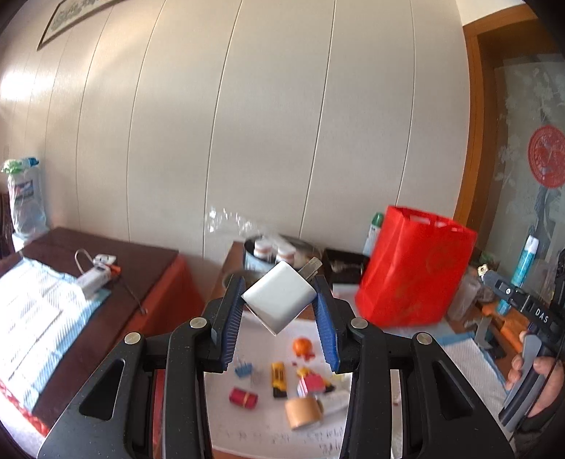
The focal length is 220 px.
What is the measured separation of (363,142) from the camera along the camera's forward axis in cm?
78.2

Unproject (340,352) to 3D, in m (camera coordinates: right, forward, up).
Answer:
(0.019, 0.063, -0.040)

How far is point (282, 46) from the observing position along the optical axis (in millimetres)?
648

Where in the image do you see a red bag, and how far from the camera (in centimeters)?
(414, 274), 44.2 centimeters

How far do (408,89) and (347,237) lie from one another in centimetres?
71.1

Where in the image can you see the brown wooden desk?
(225,271)

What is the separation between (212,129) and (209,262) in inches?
21.72

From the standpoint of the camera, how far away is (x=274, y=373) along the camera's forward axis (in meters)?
0.346

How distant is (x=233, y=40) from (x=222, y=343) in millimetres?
974

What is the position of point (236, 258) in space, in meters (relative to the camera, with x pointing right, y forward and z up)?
(-0.159, 0.767, -0.100)

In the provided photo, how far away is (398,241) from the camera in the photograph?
437mm

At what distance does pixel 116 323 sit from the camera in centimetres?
43.3

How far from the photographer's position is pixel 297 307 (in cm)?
10.1

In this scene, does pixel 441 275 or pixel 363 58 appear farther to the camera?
pixel 363 58

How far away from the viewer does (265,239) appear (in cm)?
72.3

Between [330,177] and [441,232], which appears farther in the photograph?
[330,177]

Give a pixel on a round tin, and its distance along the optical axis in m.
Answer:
(279, 252), 0.653 m

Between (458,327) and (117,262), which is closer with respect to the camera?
(458,327)

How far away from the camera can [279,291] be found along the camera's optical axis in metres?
0.104
